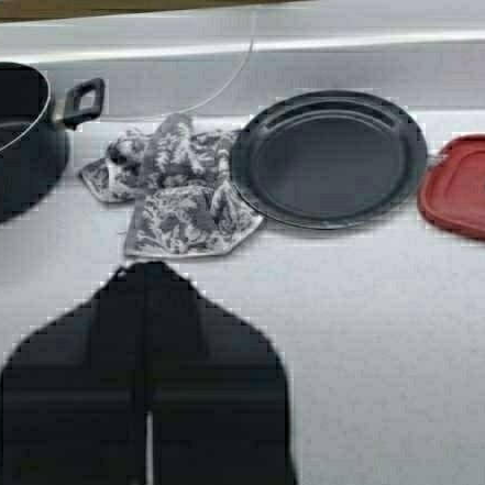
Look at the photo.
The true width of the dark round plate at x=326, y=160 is 0.217 meters.
